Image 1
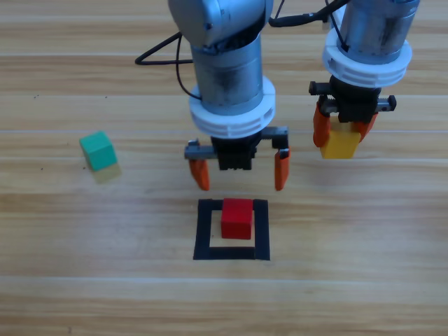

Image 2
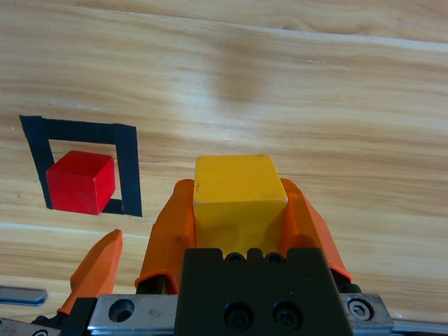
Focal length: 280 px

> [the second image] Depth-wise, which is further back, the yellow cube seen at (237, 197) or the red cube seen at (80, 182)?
The red cube lies farther out.
